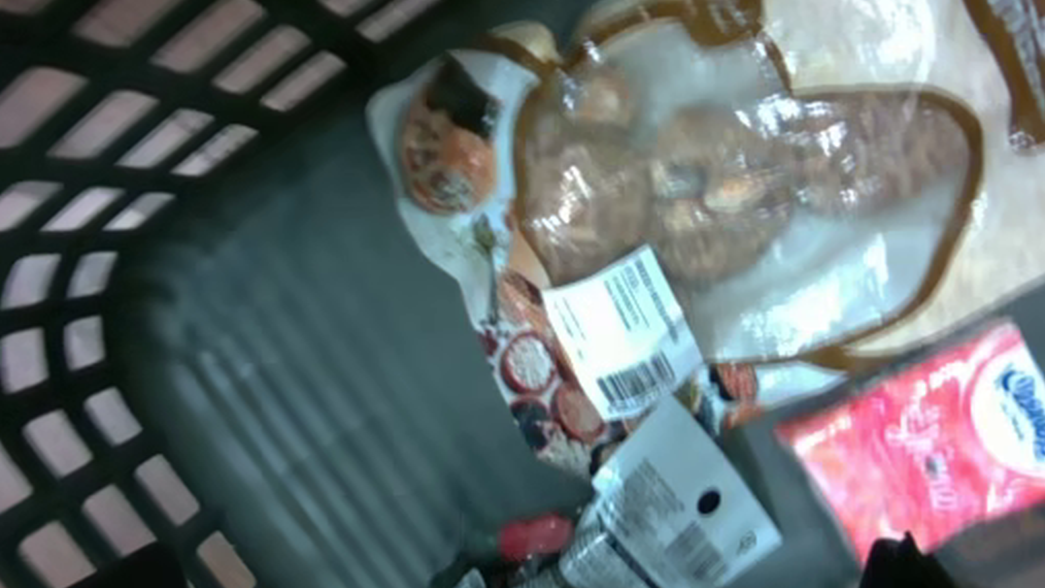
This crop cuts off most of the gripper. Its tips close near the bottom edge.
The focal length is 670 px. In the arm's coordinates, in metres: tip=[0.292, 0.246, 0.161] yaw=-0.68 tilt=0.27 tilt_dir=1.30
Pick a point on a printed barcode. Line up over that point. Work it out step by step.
Printed barcode: pixel (693, 556)
Spot straight below the gripper: (565, 366)
Offset right in the image: about 0.046 m
Offset up in the image: about -0.070 m
Image right, in the arm's axes = (cos(yaw), sin(yaw)) = (cos(-0.68), sin(-0.68)) = (0.778, -0.629)
Image up, in the arm's axes = (-sin(yaw), cos(yaw)) = (0.629, 0.778)
Move = offset right * image right + offset up * image up = 0.046 * (0.778, -0.629) + (-0.070) * (0.629, 0.778) = (-0.008, -0.083) m
Goal = tip + move = (0.292, 0.246) + (-0.008, -0.083) = (0.284, 0.163) m
Length of the move = sqrt((-0.008)^2 + (-0.083)^2) = 0.083 m
Already lined up (within 0.02 m)? 0.083 >= 0.02, so no
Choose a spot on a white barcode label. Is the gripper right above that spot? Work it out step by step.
White barcode label: pixel (615, 314)
Spot straight below the gripper: (565, 366)
Offset right in the image: about 0.015 m
Offset up in the image: about 0.017 m
Image right, in the arm's axes = (cos(yaw), sin(yaw)) = (cos(-0.68), sin(-0.68)) = (0.778, -0.629)
Image up, in the arm's axes = (-sin(yaw), cos(yaw)) = (0.629, 0.778)
Move = offset right * image right + offset up * image up = 0.015 * (0.778, -0.629) + 0.017 * (0.629, 0.778) = (0.022, 0.004) m
Goal = tip + move = (0.292, 0.246) + (0.022, 0.004) = (0.314, 0.250) m
Length of the move = sqrt(0.022^2 + 0.004^2) = 0.022 m
Lined up (within 0.02 m)? 0.022 >= 0.02, so no
